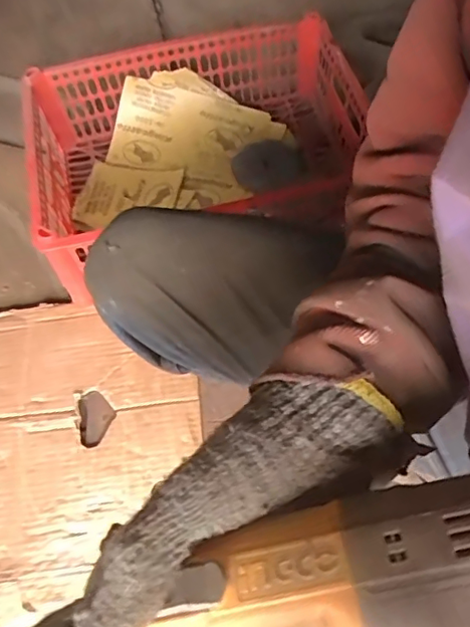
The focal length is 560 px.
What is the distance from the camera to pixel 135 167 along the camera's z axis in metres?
0.835

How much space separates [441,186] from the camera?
0.688ft

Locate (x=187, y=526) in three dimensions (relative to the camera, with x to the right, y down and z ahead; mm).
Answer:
(-20, 90, 241)

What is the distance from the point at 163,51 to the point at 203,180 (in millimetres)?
188

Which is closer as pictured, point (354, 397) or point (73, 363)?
point (354, 397)

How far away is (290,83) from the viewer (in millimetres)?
895

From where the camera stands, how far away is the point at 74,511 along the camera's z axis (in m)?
0.636

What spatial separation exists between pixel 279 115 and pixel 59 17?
1.517 ft

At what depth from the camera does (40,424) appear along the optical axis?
0.681 meters

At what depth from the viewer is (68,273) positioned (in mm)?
681

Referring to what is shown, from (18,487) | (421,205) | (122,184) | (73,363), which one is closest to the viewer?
(421,205)

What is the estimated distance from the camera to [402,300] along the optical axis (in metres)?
0.282

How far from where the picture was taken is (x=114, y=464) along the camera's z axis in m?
0.653

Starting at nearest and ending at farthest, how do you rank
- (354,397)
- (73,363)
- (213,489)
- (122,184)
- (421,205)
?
(213,489) < (354,397) < (421,205) < (73,363) < (122,184)

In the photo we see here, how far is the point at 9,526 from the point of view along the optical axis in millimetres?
629

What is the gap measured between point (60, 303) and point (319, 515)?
0.585 meters

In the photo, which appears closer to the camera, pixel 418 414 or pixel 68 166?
pixel 418 414

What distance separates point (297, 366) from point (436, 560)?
10.3 centimetres

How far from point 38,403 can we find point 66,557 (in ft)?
0.594

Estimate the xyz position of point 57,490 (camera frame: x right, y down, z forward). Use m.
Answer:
(-0.202, 0.202, 0.646)

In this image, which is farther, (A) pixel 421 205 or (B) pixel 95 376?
(B) pixel 95 376

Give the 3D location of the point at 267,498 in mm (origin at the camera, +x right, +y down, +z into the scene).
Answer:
(15, 83, 252)

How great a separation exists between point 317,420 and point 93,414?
0.479 meters
